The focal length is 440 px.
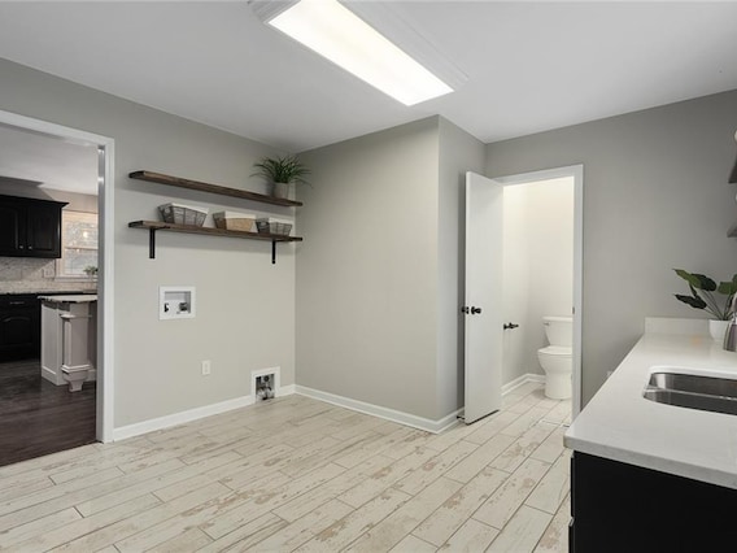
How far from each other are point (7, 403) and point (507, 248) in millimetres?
4978

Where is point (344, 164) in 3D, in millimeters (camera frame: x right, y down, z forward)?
(-220, -1010, 3918)

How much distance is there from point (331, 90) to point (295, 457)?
240 centimetres

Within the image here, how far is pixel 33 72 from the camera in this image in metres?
2.57

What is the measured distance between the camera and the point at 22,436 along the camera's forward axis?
9.91 ft

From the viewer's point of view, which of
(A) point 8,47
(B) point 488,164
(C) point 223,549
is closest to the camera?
(C) point 223,549

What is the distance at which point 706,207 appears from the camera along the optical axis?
116 inches

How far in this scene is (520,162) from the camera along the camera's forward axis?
3.80 meters

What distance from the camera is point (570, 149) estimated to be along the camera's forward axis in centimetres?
352

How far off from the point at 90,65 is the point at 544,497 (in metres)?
3.55

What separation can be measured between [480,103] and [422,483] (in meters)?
2.51

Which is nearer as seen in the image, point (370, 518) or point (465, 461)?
point (370, 518)

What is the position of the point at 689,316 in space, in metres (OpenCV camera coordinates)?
(2.13, 0.26, 2.99)

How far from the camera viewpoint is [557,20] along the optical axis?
2.11 meters

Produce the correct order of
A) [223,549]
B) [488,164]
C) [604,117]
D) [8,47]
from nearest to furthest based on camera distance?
[223,549] < [8,47] < [604,117] < [488,164]

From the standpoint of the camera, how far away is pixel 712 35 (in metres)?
2.26

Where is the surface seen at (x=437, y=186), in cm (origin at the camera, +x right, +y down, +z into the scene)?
(52, -69, 333)

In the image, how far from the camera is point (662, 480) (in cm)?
86

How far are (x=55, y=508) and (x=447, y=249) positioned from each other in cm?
290

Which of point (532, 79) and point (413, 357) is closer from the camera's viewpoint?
point (532, 79)

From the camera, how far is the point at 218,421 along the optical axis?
3.43m

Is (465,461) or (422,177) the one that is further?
(422,177)

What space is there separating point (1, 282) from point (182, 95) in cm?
508
